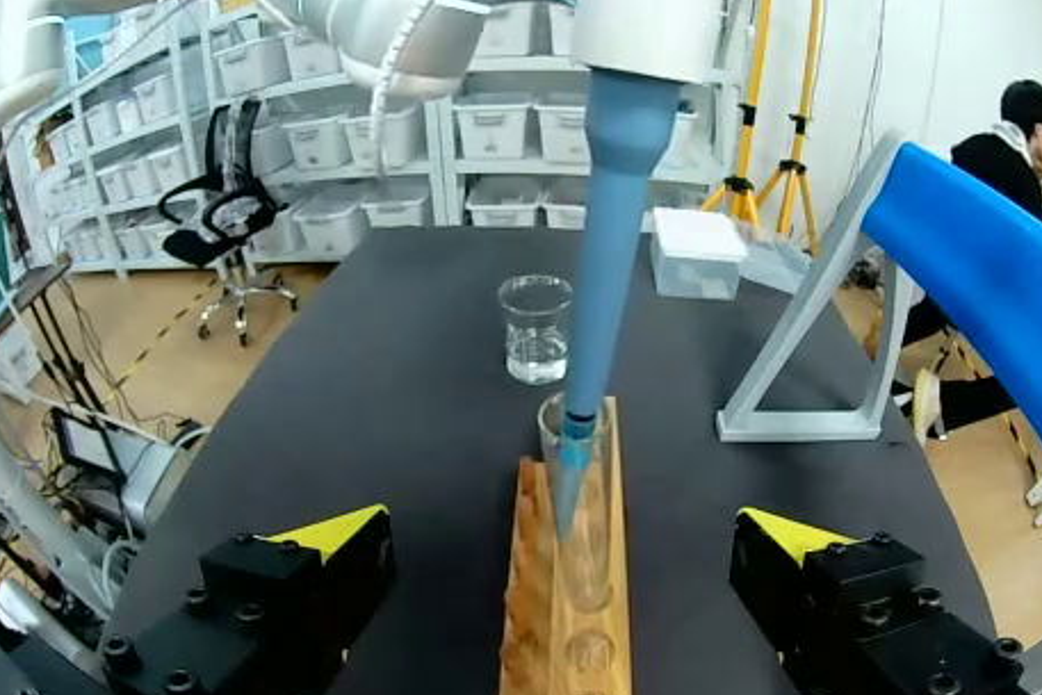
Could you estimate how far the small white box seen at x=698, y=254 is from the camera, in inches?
21 inches
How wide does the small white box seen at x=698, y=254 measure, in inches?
5 inches
